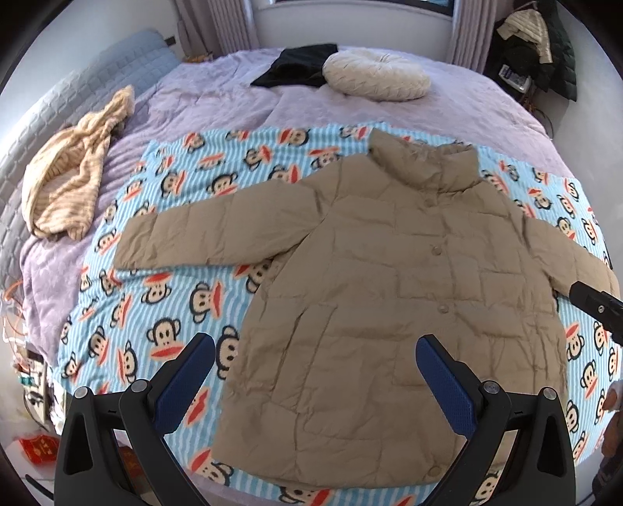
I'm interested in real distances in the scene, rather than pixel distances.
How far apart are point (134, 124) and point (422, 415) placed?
122.0cm

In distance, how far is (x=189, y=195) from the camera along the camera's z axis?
0.482m

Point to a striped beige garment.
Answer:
(70, 167)

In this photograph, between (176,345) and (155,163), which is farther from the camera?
(155,163)

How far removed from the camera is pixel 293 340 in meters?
0.297

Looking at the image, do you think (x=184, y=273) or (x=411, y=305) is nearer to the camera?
(x=411, y=305)

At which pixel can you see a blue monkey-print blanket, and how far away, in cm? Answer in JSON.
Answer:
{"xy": [156, 276], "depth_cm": 40.0}

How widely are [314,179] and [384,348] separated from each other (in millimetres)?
317

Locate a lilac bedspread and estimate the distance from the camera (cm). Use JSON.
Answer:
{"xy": [234, 97], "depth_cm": 71.0}

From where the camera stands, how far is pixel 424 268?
0.336 m

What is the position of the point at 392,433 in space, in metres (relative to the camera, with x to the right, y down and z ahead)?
(0.093, 0.199, 0.223)

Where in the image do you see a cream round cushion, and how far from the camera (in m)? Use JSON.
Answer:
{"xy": [376, 76], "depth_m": 0.524}

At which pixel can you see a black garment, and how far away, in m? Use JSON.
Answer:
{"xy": [300, 64], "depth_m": 0.664}

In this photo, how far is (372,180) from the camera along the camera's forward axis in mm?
403

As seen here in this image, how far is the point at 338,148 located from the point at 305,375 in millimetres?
457

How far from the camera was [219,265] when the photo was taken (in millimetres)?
375

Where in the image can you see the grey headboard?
(58, 93)

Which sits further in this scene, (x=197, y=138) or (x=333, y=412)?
(x=197, y=138)

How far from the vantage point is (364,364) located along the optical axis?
0.271 m

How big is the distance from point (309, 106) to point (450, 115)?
441 millimetres

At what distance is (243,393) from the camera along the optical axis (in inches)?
10.67

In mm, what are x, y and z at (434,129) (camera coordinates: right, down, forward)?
(329, -373, 518)

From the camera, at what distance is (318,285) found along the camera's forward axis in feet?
1.116
